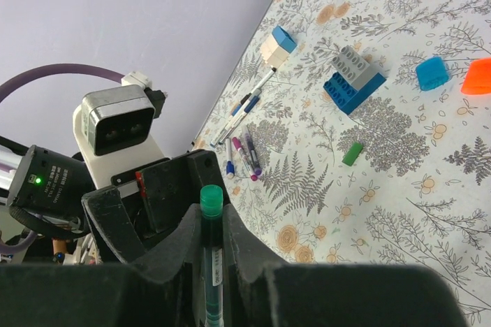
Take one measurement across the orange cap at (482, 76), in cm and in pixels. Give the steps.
Actual size: about 3.4 cm
Opposite edges: (482, 59), (482, 93)
Size in the image = 93 - 59 = 34 px
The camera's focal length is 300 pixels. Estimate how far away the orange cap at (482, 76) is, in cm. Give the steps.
Distance from the camera = focal length * actual size / size in the image = 300 * 3.4 / 34 = 30.0 cm
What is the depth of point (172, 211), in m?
0.232
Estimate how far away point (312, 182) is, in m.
0.434
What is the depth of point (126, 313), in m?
0.031
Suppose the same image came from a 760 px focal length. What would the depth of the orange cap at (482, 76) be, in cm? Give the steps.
Distance from the camera = focal length * actual size / size in the image = 760 * 3.4 / 34 = 76.0 cm
